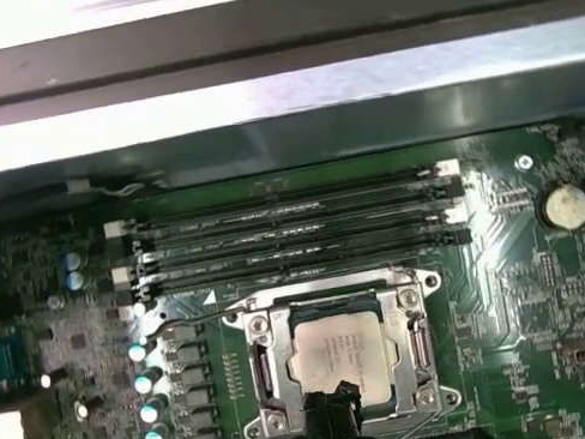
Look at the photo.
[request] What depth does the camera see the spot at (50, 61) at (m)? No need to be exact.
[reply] around 0.07 m
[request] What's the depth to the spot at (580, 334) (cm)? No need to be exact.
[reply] around 22 cm
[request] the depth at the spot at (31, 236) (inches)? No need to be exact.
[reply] around 9 in
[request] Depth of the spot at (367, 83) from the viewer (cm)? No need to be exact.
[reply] around 7 cm
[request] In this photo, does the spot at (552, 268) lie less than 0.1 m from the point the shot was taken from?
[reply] no
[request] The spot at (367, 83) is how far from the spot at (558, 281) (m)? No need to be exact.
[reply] around 0.19 m
